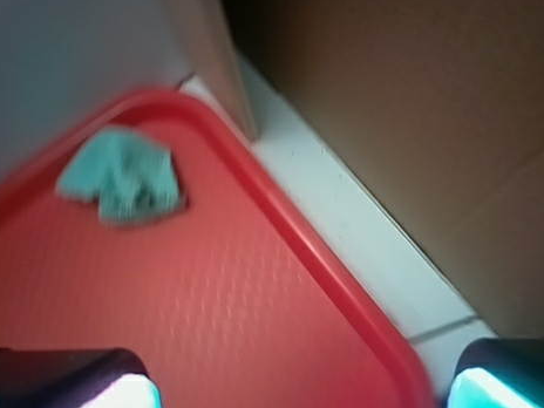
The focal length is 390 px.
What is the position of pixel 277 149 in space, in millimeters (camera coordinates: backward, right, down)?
(-280, 4, -39)

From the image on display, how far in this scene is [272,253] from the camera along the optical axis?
0.835 feet

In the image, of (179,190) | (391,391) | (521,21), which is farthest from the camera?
(179,190)

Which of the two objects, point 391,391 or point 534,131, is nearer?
point 534,131

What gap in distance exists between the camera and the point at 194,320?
245 mm

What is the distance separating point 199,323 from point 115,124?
15.6 centimetres

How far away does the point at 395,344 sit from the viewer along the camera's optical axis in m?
0.218

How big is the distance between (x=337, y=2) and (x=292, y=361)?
19.4 cm

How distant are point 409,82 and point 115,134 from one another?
189mm

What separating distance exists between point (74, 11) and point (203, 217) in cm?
14.5

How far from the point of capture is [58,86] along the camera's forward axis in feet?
0.840

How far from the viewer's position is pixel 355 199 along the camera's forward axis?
0.262m

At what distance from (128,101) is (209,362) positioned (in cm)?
19.1

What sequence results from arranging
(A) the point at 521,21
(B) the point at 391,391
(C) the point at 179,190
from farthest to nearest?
(C) the point at 179,190
(B) the point at 391,391
(A) the point at 521,21

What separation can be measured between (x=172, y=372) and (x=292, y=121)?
0.620ft

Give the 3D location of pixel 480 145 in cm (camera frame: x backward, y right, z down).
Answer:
(-14.2, 7.8, -2.2)

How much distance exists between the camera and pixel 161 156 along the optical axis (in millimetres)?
268

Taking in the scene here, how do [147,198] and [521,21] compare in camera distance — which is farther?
[147,198]

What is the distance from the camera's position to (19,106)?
251 millimetres

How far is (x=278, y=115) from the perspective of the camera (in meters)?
0.288

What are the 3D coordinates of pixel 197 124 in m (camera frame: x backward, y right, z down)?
(-0.284, -0.053, -0.057)

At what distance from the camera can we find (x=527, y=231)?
147 millimetres

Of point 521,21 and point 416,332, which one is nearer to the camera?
point 521,21
